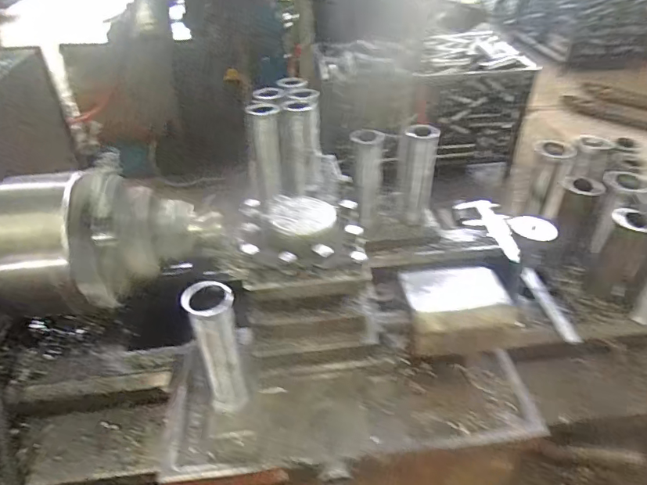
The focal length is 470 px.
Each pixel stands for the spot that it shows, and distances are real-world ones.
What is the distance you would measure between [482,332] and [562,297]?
0.270 meters

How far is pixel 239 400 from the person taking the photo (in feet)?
1.995

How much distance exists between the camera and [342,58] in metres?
2.396

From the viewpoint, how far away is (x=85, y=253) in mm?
619

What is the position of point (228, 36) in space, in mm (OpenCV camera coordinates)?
(-460, -993, 2260)

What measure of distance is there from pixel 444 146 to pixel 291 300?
2.089 meters

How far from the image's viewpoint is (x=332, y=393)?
2.018 feet

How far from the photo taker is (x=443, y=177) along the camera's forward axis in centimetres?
255.4

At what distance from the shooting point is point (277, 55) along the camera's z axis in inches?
91.58

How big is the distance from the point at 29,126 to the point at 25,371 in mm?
463

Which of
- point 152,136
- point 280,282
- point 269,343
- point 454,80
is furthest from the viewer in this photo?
point 152,136

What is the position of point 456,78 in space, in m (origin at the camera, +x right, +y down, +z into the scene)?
(0.628, -0.773, 2.212)

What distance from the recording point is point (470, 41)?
7.896 feet

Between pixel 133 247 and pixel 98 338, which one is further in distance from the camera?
pixel 98 338

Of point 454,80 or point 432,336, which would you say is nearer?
point 432,336

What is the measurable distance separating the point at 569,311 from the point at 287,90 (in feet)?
2.030

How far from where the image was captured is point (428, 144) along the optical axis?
0.830 meters

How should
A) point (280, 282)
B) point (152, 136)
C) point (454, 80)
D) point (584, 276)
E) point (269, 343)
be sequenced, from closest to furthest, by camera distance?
point (280, 282) → point (269, 343) → point (584, 276) → point (454, 80) → point (152, 136)

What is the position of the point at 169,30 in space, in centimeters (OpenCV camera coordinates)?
(-79.6, -109.3, 242.3)

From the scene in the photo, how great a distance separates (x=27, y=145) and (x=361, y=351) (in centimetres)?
71.5

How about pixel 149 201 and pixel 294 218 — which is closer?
pixel 294 218

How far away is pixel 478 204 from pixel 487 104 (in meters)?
1.554

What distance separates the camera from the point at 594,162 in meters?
0.847
